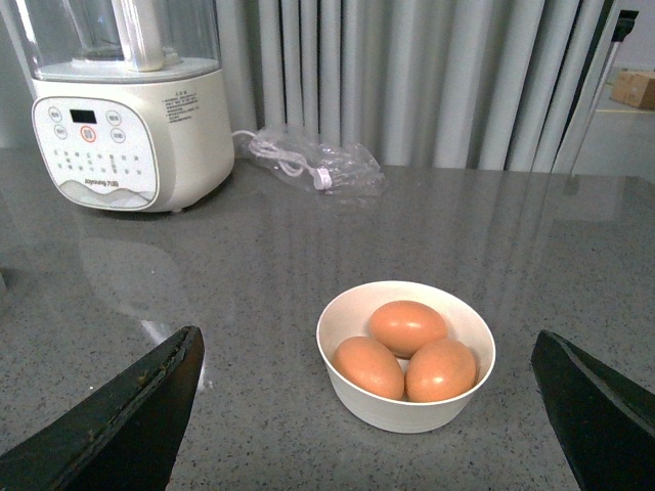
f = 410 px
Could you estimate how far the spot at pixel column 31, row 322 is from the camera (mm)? The depth is 346 millimetres.
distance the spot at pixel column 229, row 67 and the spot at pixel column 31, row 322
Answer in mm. About 469 millimetres, straight-line.
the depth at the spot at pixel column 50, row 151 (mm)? Close to 468 millimetres.
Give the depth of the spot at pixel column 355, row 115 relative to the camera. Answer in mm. Roughly 666 millimetres from the viewpoint.
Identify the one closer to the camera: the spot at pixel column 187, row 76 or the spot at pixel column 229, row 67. The spot at pixel column 187, row 76 is nearer the lens.
